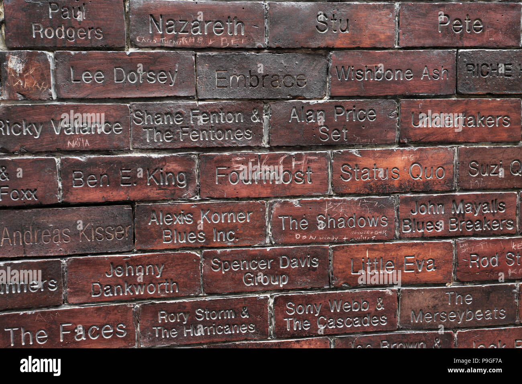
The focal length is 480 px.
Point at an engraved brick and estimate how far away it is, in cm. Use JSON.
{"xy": [124, 74], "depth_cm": 75.1}
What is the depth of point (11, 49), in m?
0.733
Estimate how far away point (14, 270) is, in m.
0.749
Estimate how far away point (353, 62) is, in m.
0.778
